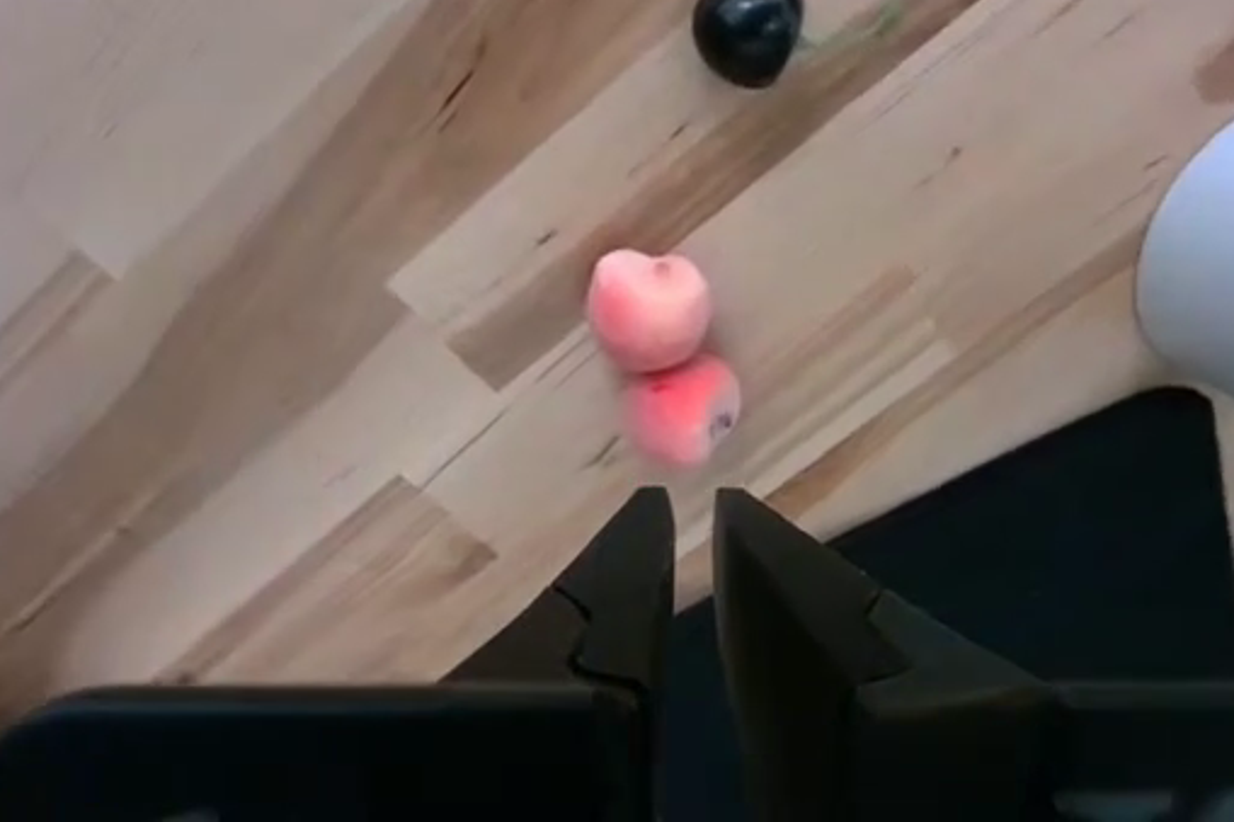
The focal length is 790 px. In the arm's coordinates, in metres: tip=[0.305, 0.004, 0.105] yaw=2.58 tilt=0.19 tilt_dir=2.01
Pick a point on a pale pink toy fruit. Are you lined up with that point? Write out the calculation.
Pale pink toy fruit: pixel (646, 301)
Spot straight below the gripper: (613, 303)
Offset right in the image ≈ 0.008 m
Offset up in the image ≈ 0.000 m
Image right, in the arm's axes = (cos(yaw), sin(yaw)) = (cos(2.58), sin(2.58)) = (-0.846, 0.533)
Image up, in the arm's axes = (-sin(yaw), cos(yaw)) = (-0.533, -0.846)
Move = offset right × image right + offset up × image up = 0.008 × (-0.846, 0.533) + 0.000 × (-0.533, -0.846) = (-0.007, 0.004) m
New position = tip + move = (0.305, 0.004) + (-0.007, 0.004) = (0.298, 0.008) m
Distance to move = √((-0.007)² + 0.004²) = 0.008 m
Lined up (within 0.02 m)? 0.008 < 0.02, so yes
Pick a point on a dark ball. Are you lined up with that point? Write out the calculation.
Dark ball: pixel (750, 10)
Spot straight below the gripper: (613, 303)
Offset right in the image ≈ 0.032 m
Offset up in the image ≈ 0.065 m
Image right, in the arm's axes = (cos(yaw), sin(yaw)) = (cos(2.58), sin(2.58)) = (-0.846, 0.533)
Image up, in the arm's axes = (-sin(yaw), cos(yaw)) = (-0.533, -0.846)
Move = offset right × image right + offset up × image up = 0.032 × (-0.846, 0.533) + 0.065 × (-0.533, -0.846) = (-0.062, -0.038) m
New position = tip + move = (0.305, 0.004) + (-0.062, -0.038) = (0.243, -0.034) m
Distance to move = √((-0.062)² + (-0.038)²) = 0.073 m
Lined up (within 0.02 m)? 0.073 ≥ 0.02, so no
